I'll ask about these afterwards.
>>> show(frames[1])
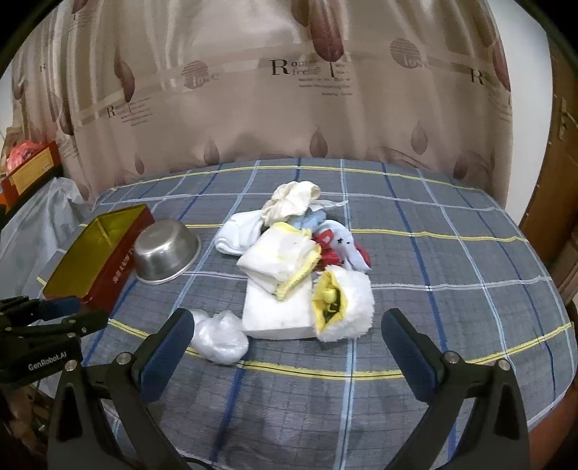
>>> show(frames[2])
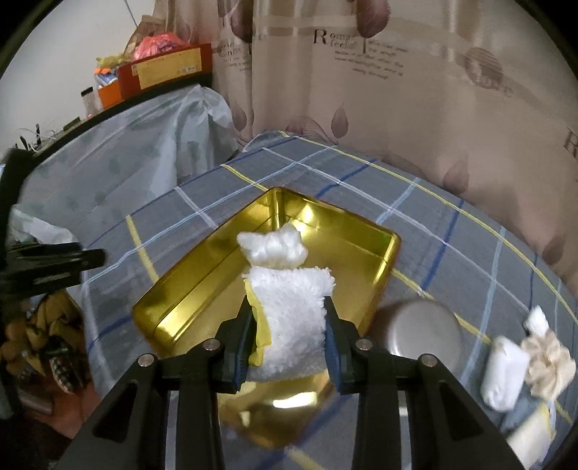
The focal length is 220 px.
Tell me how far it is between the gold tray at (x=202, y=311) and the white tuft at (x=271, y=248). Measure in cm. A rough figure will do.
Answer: 10 cm
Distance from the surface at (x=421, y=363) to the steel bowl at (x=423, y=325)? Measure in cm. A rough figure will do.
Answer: 12 cm
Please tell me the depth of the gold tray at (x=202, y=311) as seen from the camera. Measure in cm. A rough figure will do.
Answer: 22 cm
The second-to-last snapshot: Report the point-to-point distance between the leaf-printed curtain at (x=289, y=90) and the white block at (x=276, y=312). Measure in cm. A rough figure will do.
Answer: 48 cm
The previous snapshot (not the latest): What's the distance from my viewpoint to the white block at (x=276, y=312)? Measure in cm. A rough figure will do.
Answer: 21 cm
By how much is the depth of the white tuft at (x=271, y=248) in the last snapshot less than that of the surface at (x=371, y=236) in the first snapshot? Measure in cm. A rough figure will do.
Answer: 9 cm
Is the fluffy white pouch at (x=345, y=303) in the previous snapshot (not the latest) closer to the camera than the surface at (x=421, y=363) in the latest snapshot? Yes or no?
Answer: no
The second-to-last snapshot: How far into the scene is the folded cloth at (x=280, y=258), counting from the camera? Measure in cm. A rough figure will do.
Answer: 22 cm
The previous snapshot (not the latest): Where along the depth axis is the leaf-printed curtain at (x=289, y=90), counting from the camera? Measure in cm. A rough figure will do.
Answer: 43 cm
